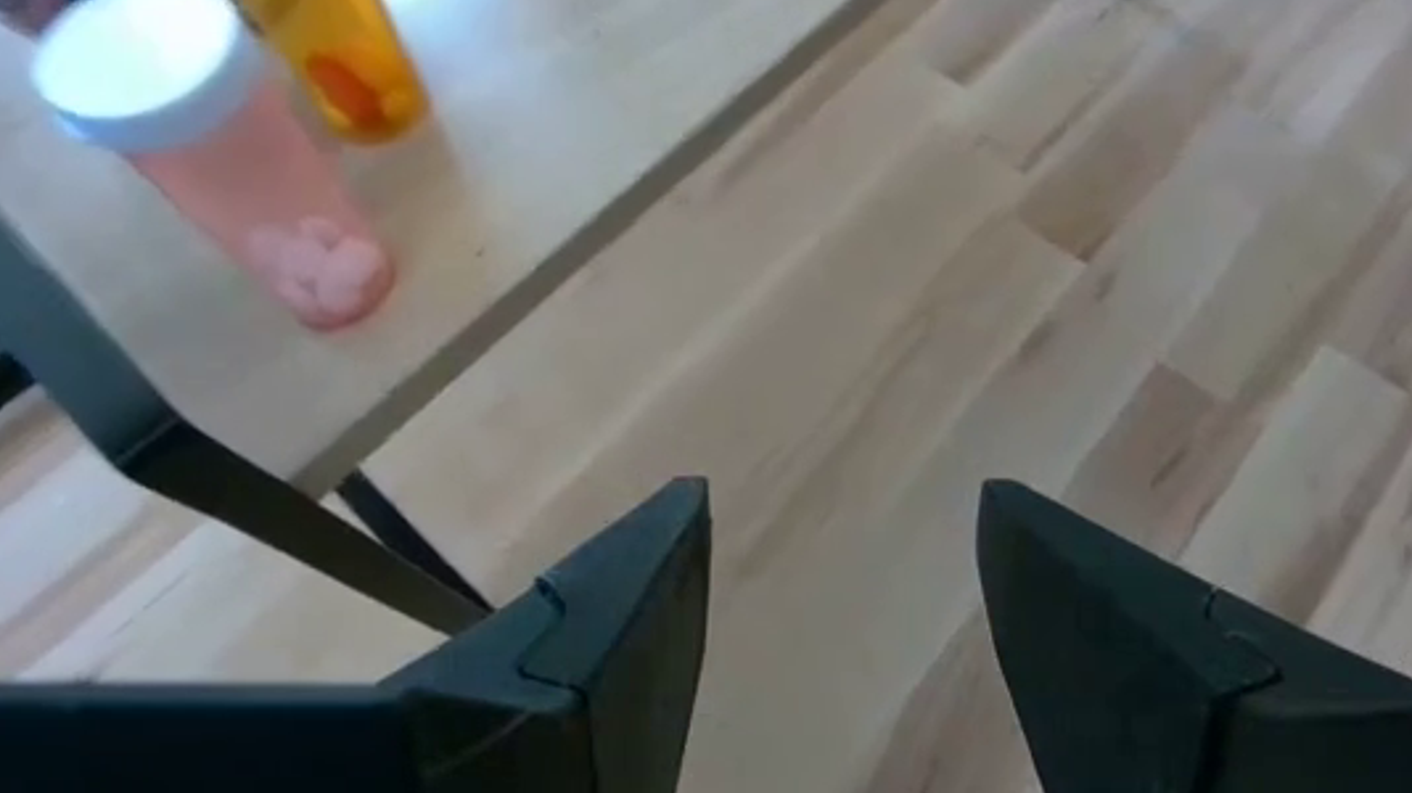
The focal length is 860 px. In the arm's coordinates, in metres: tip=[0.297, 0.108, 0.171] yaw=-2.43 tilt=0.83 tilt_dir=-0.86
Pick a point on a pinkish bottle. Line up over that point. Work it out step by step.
Pinkish bottle: pixel (157, 85)
Going straight down, the gripper lands at: (820, 699)
Error right in the picture ~ -0.093 m
Error up in the picture ~ 0.053 m
Picture right, in the arm's axes = (cos(yaw), sin(yaw)) = (cos(-2.43), sin(-2.43)) = (-0.757, -0.653)
Picture up, in the arm's axes = (-sin(yaw), cos(yaw)) = (0.653, -0.757)
Move = error right * picture right + error up * picture up = -0.093 * (-0.757, -0.653) + 0.053 * (0.653, -0.757) = (0.105, 0.021) m
Goal = tip + move = (0.297, 0.108) + (0.105, 0.021) = (0.402, 0.129) m
Distance to move = sqrt(0.105**2 + 0.021**2) = 0.107 m
Already lined up (within 0.02 m)? 0.107 >= 0.02, so no
